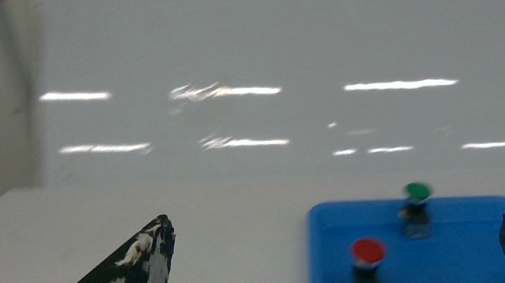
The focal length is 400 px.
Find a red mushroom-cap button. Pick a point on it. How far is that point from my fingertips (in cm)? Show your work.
Where the fingertips would meet: at (338, 224), depth: about 10.0 cm
Red mushroom-cap button: at (369, 250), depth: about 43.0 cm
Forward = object depth - fingertip depth = 43.0 - 10.0 = 33.0 cm
Right of the fingertips: about 6.2 cm
Down from the fingertips: about 10.4 cm
Straight-line distance = sqrt(forward^2 + right^2 + down^2) = sqrt(33.0^2 + 6.2^2 + 10.4^2) = 35.2 cm
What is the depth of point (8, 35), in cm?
75.4
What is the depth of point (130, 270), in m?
0.077
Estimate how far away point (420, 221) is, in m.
0.552
